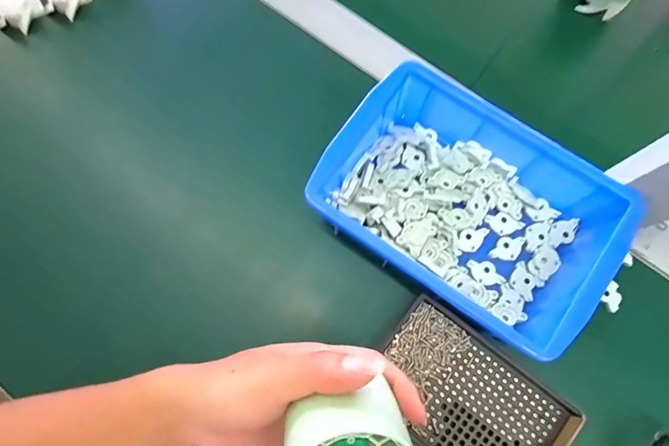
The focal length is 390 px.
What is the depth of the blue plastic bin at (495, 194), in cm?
29.1
